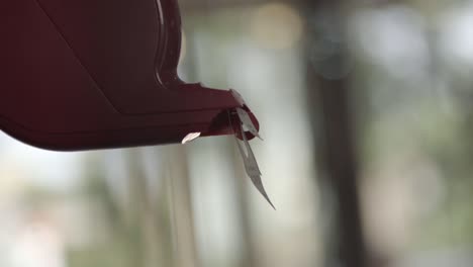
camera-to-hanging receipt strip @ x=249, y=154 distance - 0.515 meters.
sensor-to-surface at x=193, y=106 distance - 0.505 meters.
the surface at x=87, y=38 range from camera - 0.510 meters.
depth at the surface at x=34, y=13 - 0.515 meters.
